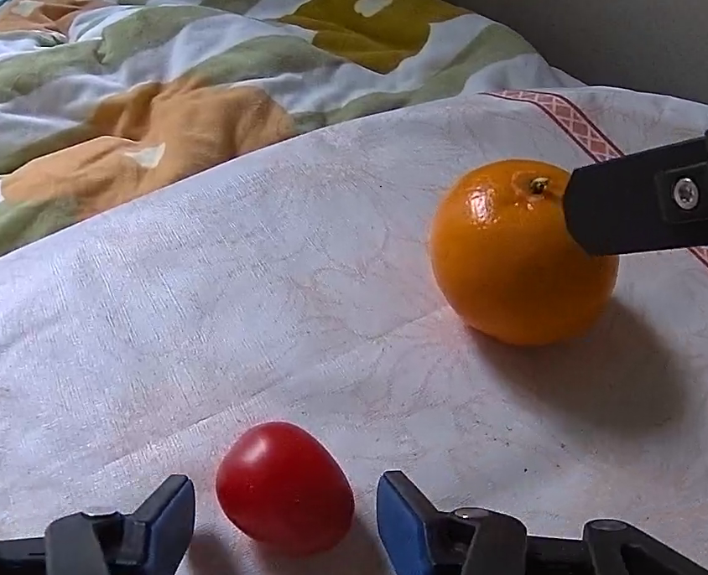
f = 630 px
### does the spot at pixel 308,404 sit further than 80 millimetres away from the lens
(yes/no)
Yes.

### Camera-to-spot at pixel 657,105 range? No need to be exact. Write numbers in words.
Two hundred seventy-nine millimetres.

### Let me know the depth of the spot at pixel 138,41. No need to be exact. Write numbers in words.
Six hundred seventy-four millimetres.

